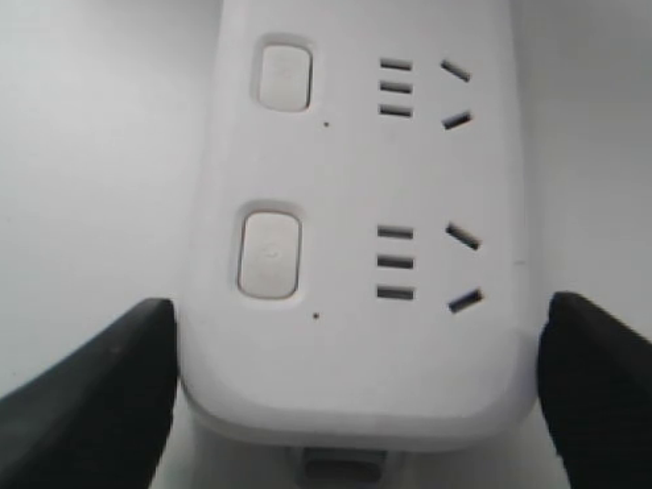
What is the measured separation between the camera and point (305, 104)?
128 mm

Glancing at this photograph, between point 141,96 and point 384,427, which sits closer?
point 384,427

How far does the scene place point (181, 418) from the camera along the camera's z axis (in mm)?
146

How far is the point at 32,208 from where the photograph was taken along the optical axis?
0.158 metres

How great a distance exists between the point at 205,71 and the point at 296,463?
0.341ft

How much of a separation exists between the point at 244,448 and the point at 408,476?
3.7 cm

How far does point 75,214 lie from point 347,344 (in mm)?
82

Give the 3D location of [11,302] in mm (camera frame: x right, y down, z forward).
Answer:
(-70, 13, 150)

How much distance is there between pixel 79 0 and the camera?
0.179m

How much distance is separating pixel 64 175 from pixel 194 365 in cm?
7.7

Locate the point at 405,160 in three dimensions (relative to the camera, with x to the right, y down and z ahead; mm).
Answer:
(16, -17, 126)

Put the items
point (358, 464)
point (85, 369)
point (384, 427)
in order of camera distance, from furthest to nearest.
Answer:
point (358, 464) > point (384, 427) > point (85, 369)

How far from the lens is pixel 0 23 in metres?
0.173

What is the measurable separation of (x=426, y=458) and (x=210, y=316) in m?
0.068

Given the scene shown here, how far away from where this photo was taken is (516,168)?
0.432 feet

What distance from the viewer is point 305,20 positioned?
13.6 cm

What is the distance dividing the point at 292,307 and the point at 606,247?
0.342 feet

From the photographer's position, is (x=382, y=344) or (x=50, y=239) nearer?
(x=382, y=344)

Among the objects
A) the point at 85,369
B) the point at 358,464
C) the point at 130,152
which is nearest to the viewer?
the point at 85,369

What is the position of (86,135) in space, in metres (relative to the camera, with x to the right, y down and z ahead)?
(-0.060, -0.028, 0.166)

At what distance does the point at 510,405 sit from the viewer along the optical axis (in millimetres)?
114

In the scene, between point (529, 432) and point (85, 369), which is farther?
point (529, 432)

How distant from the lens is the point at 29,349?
14.7 centimetres
